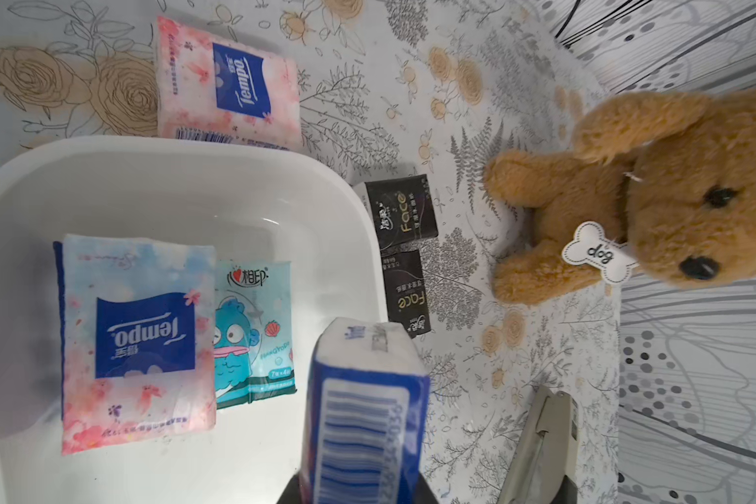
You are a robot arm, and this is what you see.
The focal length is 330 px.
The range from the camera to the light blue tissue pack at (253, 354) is eighteen centimetres.
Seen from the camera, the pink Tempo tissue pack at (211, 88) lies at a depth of eighteen centimetres.
